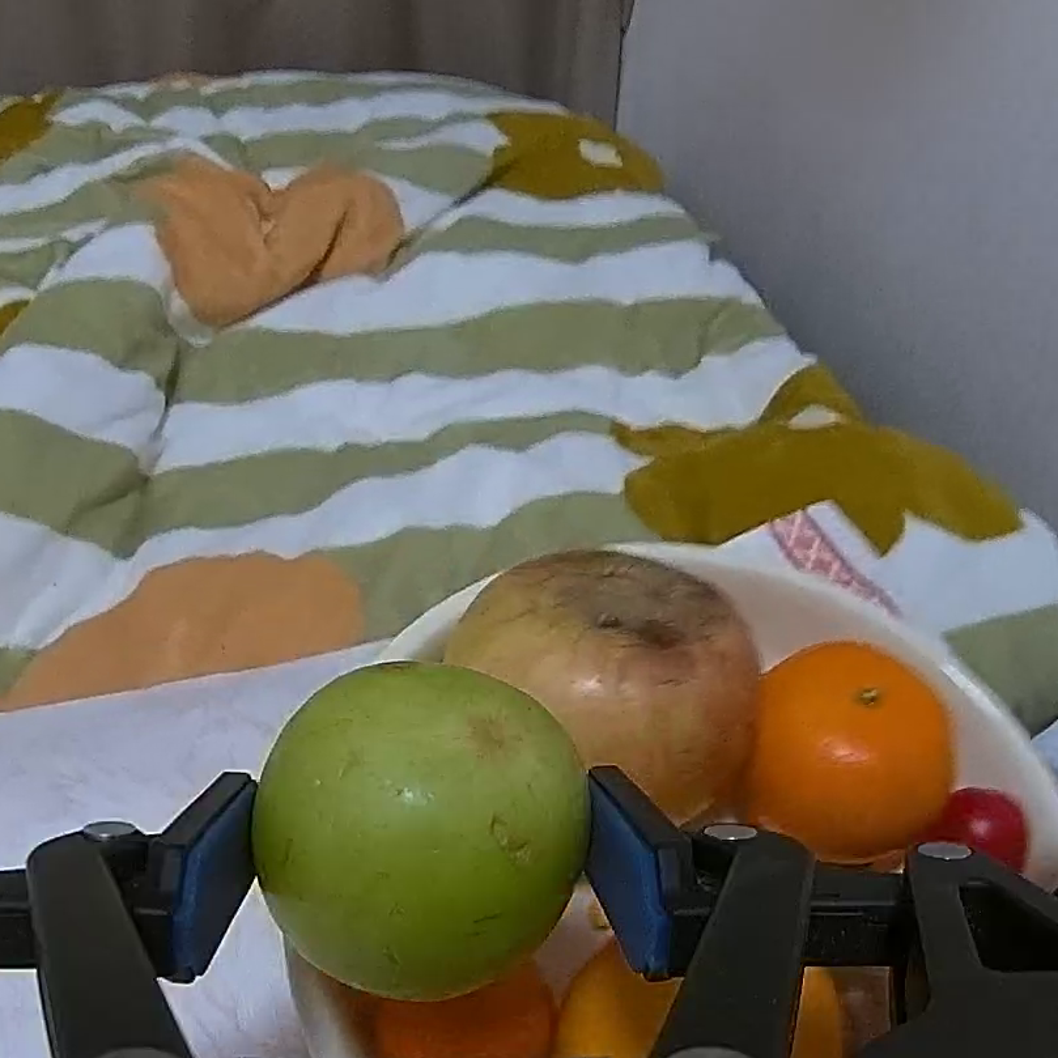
width of the green round fruit @ [420, 819] in scene = 46 mm.
